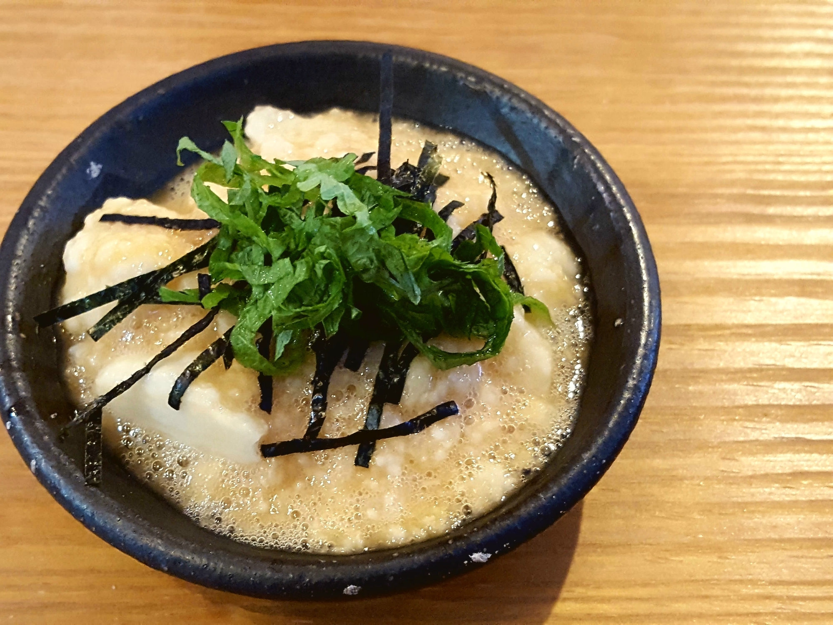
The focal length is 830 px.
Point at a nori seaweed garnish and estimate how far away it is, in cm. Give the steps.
Location: (360, 434)
Opposite edges: (262, 454), (459, 411)
Size in the image = √((459 - 262)² + (454 - 411)²) = 202 px
Actual size ≈ 4.0 cm
Distance from the camera = focal length × actual size / size in the image = 830 × 4.0 / 202 = 16.4 cm
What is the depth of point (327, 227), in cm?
16.1
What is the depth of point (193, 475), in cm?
17.1
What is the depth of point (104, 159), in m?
0.195
